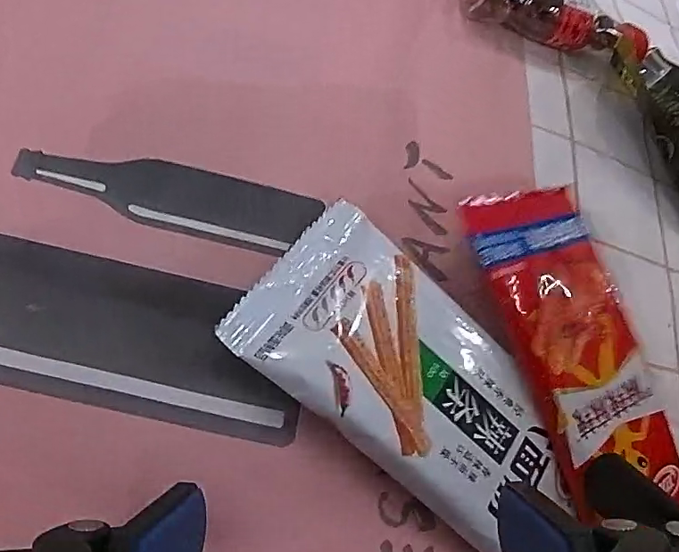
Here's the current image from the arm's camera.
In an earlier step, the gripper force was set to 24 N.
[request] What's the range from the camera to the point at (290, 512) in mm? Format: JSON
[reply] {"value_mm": 172}
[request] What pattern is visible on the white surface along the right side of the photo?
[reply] The white surface is marked with a grid of lines resembling square tiles.
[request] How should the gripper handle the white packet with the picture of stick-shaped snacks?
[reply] It should grasp the packet gently, as squeezing too hard could crush the contents or burst the wrapper.
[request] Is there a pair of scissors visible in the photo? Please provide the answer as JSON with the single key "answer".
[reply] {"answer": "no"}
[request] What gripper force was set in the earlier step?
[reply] The gripper force was set to 24 N.
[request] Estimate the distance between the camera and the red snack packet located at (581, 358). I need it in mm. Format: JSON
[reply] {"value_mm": 209}
